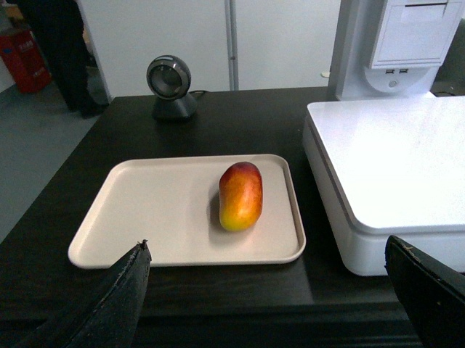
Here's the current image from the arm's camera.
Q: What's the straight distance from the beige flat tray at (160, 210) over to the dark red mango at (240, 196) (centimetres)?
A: About 13.4 centimetres.
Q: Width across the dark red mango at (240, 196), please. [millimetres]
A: About 59 millimetres.
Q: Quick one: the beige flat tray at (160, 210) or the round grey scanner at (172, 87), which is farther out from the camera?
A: The round grey scanner.
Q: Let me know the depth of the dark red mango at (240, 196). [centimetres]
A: About 37.5 centimetres.
